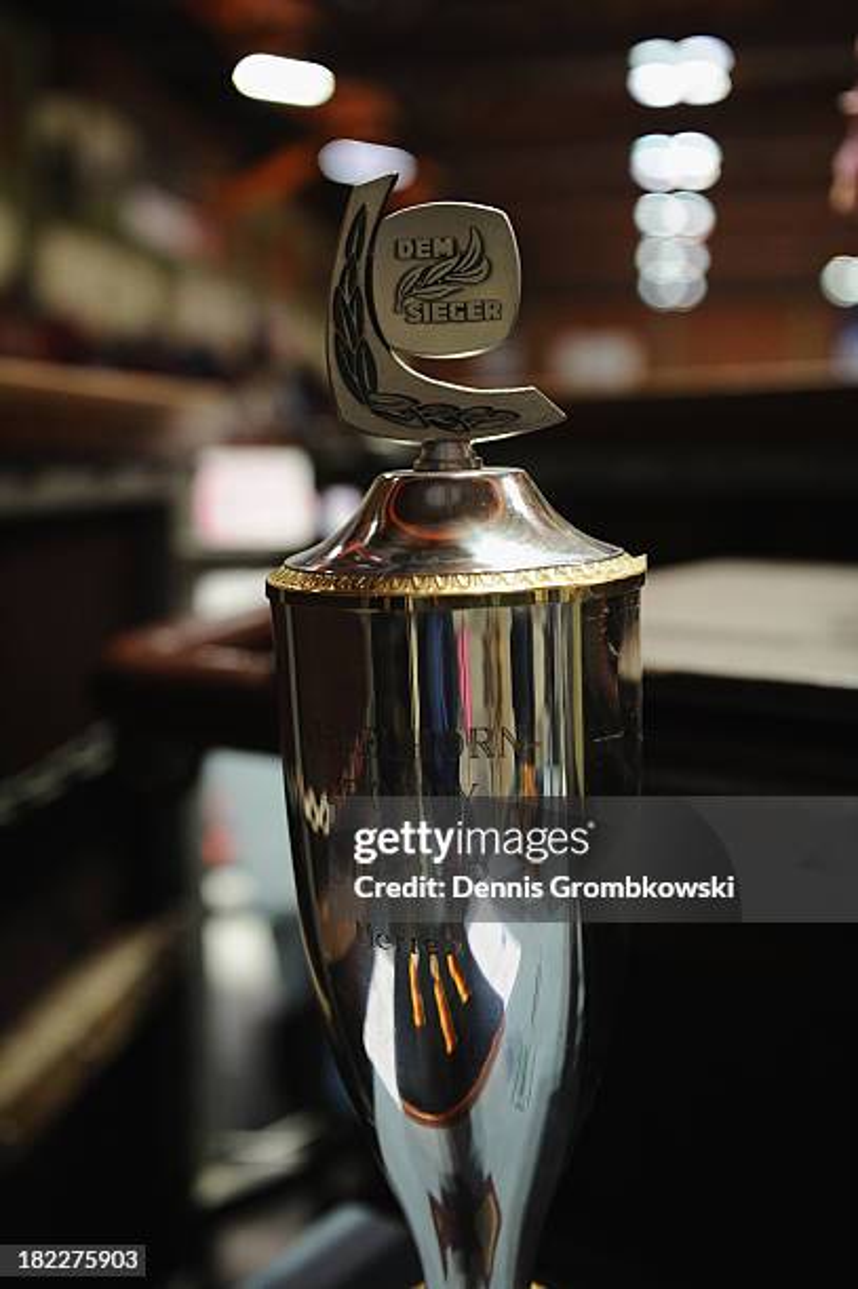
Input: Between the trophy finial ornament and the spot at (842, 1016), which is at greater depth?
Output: the spot at (842, 1016)
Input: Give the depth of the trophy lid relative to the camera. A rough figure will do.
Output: 70 centimetres
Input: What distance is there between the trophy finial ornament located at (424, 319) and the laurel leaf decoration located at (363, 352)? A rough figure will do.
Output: 3 centimetres
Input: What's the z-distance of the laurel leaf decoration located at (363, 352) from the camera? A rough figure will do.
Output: 70 centimetres
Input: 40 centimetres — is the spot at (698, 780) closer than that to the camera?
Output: nope
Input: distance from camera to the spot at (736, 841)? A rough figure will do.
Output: 74 centimetres
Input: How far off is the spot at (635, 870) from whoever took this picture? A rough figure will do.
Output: 71 centimetres
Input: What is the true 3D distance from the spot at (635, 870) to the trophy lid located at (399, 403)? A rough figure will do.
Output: 18 centimetres
